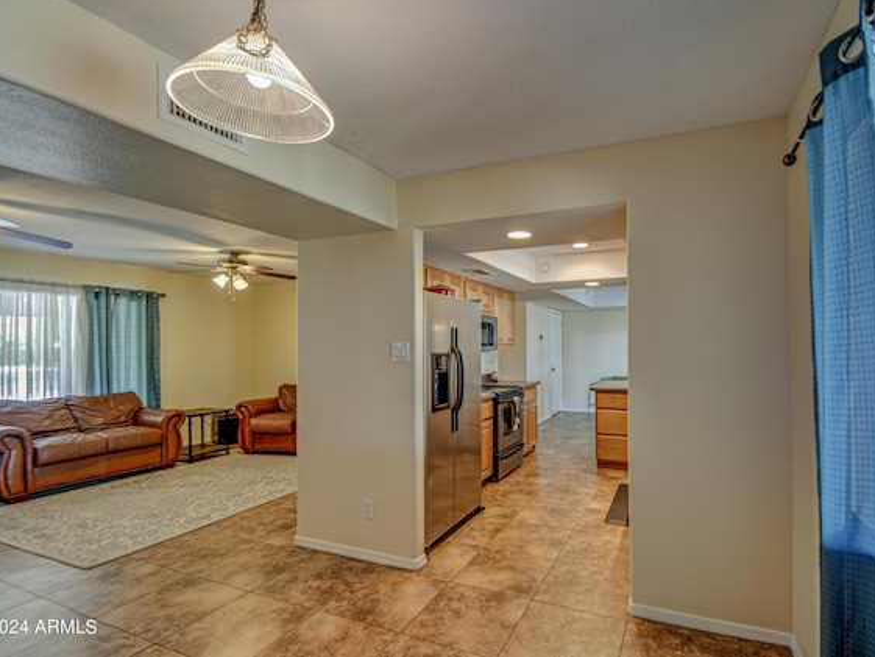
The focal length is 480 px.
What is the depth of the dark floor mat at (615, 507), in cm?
404.3
